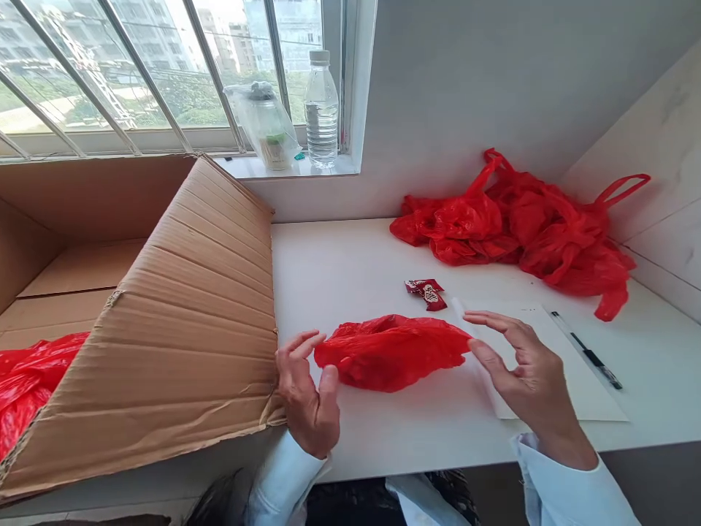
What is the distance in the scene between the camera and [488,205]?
476 mm

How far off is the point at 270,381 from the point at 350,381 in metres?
0.109

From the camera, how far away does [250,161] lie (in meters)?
0.577

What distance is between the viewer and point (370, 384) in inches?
11.97

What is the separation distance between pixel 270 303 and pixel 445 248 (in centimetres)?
36.7

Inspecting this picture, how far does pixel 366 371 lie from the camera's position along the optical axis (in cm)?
30.6

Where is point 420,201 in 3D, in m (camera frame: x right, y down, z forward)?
(0.174, -0.205, 0.590)

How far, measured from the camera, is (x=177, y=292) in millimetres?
205

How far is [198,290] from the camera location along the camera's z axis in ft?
0.753

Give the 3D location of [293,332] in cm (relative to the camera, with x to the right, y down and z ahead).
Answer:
(-20.4, 32.4, 79.8)

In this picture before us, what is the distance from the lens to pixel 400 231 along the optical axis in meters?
0.554

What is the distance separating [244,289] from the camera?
12.12 inches

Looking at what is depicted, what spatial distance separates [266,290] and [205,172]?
273 millimetres

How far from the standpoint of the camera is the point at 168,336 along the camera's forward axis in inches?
7.17

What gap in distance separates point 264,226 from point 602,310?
0.651m

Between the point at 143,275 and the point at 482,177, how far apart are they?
0.545 metres

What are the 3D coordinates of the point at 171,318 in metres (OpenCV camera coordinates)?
(-0.156, 0.065, 0.190)
